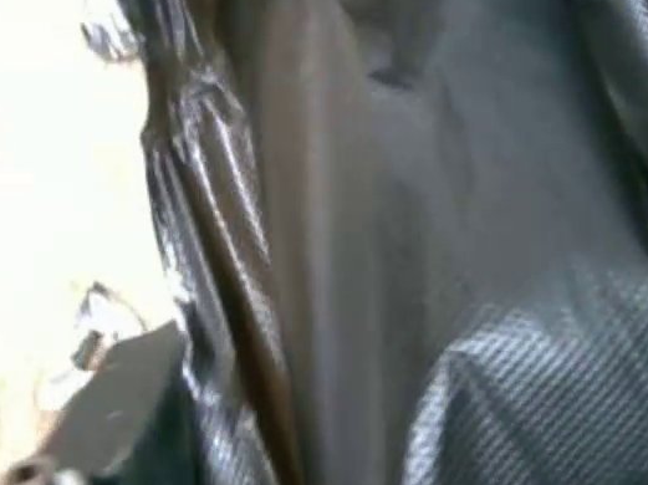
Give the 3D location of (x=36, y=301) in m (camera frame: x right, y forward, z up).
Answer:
(-0.173, 0.389, -0.028)

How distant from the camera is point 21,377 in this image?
37.5 centimetres

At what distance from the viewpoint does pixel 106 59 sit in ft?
1.474

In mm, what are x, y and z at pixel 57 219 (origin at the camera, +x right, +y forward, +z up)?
(-167, 407, 9)

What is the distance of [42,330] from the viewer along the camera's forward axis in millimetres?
383

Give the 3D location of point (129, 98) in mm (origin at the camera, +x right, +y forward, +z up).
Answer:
(-130, 438, 72)

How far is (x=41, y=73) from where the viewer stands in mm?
444

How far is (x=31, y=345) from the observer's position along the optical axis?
0.380 meters

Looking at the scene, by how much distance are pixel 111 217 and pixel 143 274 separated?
0.124ft

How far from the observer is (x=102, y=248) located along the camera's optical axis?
400 mm

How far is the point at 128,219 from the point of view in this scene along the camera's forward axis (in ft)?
1.335

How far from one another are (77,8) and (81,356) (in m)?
0.200

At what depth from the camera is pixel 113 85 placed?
0.442 meters

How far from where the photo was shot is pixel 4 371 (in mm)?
376
